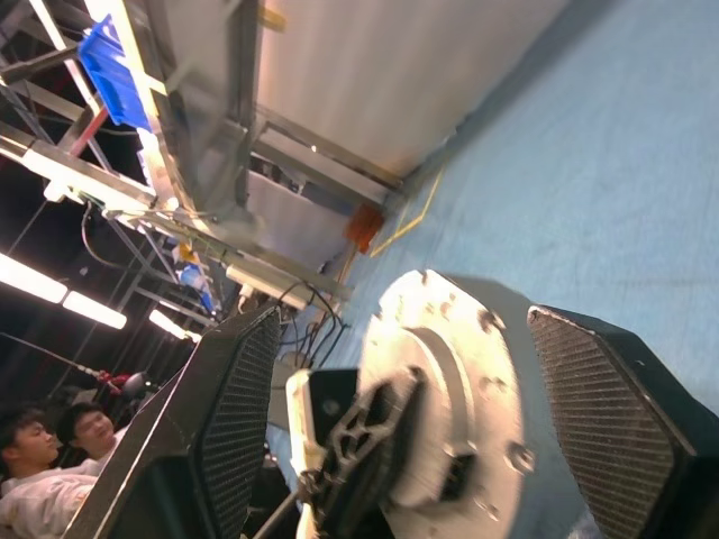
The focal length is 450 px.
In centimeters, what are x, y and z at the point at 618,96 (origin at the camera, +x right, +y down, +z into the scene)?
(22.0, -14.6, 36.6)

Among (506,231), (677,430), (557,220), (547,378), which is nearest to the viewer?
(677,430)

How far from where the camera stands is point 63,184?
0.872 metres

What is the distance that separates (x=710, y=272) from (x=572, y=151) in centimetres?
21.9

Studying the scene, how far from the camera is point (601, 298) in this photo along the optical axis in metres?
0.273

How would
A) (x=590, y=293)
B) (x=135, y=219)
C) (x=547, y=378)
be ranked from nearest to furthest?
(x=547, y=378) → (x=590, y=293) → (x=135, y=219)

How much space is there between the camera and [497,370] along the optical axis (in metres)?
0.098

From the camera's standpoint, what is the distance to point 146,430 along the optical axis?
0.204 feet

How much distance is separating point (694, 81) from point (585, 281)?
147mm

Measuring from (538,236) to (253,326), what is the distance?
349 millimetres

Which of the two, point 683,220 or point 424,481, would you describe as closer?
point 424,481

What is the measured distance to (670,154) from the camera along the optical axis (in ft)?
0.904

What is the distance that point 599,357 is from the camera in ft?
0.249

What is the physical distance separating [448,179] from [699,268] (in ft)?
1.915

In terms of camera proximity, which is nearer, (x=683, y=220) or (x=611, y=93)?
(x=683, y=220)

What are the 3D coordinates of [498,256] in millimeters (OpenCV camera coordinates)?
(142, -13, 439)

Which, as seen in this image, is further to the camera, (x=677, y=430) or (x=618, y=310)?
(x=618, y=310)

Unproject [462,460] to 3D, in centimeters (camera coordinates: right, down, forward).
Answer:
(2.5, 4.5, 10.4)

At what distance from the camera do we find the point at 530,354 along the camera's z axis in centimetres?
9.7

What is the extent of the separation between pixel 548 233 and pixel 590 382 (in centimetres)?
31.9

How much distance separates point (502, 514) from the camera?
9.5cm

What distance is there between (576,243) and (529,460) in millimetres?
273

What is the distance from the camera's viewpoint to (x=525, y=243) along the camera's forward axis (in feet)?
1.316
